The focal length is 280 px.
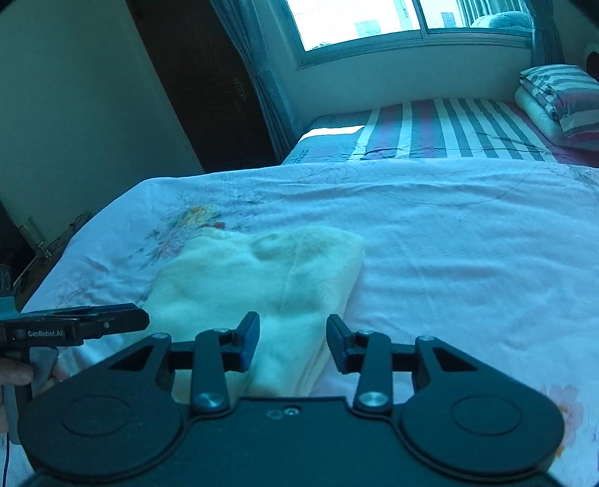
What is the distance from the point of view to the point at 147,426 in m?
0.045

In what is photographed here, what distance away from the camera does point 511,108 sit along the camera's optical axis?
1046 millimetres

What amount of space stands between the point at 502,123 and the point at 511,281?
130.3 cm

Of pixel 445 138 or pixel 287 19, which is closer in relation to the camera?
pixel 445 138

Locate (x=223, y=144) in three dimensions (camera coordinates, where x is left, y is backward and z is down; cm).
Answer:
(58.6, -217.2, -93.1)

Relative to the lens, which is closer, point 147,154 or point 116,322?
point 116,322

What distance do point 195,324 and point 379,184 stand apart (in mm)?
262

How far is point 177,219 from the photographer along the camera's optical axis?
1.479 feet

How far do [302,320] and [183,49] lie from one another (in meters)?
2.332

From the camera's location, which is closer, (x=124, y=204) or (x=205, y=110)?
(x=124, y=204)

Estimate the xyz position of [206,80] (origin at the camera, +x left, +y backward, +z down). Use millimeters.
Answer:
(672, -1778, -1351)

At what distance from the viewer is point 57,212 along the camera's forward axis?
4.773 ft

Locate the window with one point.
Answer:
[356,22]

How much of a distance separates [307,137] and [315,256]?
4.436 feet

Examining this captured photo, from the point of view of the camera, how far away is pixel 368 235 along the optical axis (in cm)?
27.5

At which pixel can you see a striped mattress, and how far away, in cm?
(449, 127), 104.7 cm

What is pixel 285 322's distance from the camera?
0.632 feet

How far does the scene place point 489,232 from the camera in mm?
218

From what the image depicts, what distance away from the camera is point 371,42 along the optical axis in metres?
1.286

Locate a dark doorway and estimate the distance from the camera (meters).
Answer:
[202, 75], 1.753 meters
